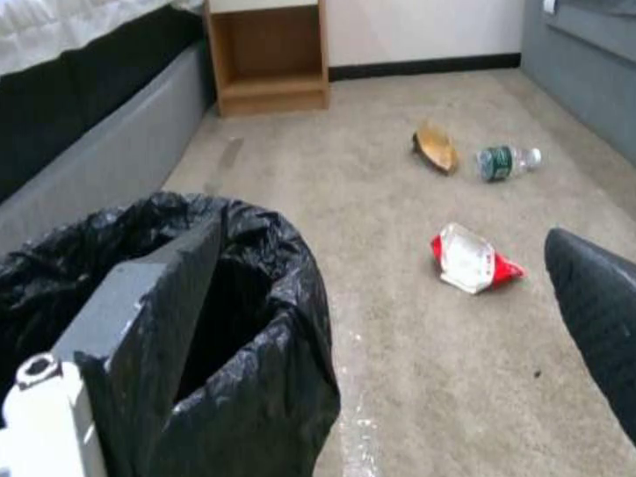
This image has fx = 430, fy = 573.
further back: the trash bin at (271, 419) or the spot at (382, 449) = spot at (382, 449)
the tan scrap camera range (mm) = 1130
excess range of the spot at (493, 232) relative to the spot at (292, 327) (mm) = 611
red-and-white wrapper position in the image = (472, 258)
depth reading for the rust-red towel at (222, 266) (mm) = no rust-red towel in view
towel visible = N
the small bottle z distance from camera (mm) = 1016
